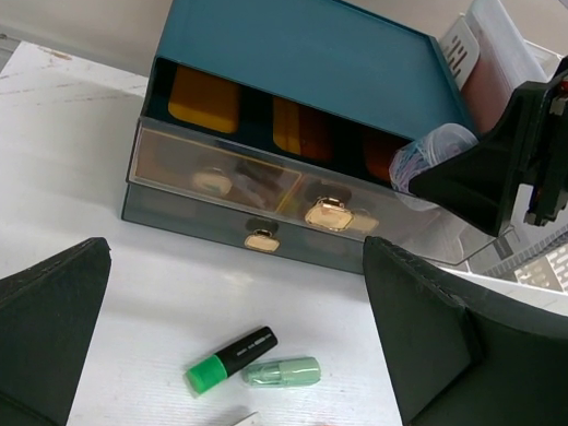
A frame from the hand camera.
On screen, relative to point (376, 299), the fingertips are higher.
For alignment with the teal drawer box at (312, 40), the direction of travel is right.
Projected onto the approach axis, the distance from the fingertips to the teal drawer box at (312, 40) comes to 313 mm.
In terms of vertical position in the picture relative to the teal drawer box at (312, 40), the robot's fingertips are further down.
